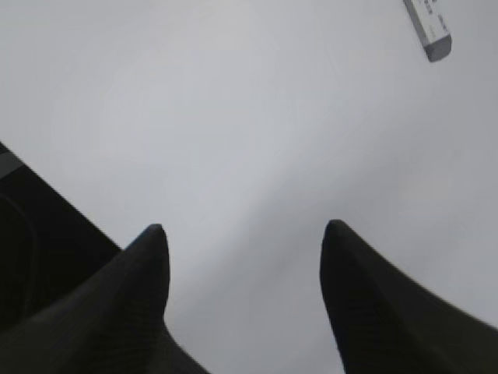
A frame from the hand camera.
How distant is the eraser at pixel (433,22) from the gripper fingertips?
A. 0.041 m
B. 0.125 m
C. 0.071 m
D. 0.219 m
D
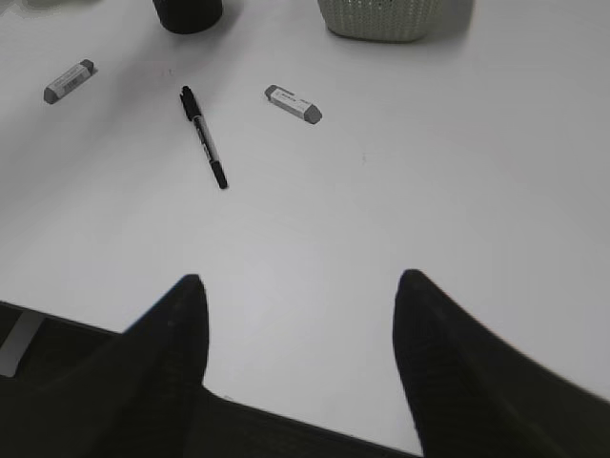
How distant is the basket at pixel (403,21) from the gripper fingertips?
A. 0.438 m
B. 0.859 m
A
